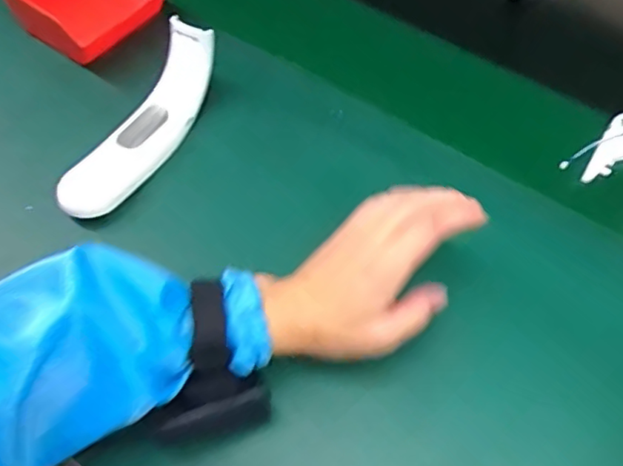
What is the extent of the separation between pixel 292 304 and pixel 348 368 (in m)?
0.077

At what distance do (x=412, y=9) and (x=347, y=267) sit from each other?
3.186 feet

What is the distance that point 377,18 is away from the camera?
106.5cm

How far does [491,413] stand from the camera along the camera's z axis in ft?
1.302

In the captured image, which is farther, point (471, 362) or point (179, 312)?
point (471, 362)

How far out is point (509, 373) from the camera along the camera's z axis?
39.9 centimetres

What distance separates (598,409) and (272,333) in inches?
9.41

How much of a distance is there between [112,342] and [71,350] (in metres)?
0.020

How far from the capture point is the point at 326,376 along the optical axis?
15.87 inches

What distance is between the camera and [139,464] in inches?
15.00

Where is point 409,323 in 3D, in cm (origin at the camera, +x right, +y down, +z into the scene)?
(6.6, 6.1, 37.1)

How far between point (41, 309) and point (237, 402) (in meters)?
0.129

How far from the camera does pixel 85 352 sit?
1.025 feet

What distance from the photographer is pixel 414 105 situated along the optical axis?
3.964 feet

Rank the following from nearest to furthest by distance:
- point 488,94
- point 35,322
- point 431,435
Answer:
point 35,322 → point 431,435 → point 488,94

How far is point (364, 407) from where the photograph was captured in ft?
1.328

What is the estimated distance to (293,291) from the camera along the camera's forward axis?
1.230 feet

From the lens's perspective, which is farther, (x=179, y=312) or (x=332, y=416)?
(x=332, y=416)

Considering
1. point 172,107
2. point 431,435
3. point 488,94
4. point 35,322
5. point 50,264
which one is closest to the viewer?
point 35,322

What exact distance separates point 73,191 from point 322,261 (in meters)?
0.234

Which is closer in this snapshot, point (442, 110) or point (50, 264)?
point (50, 264)

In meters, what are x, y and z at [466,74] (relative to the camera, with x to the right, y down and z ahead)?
(0.316, -0.321, 1.139)

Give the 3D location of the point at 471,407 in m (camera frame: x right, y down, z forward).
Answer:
(0.118, 0.129, 0.400)
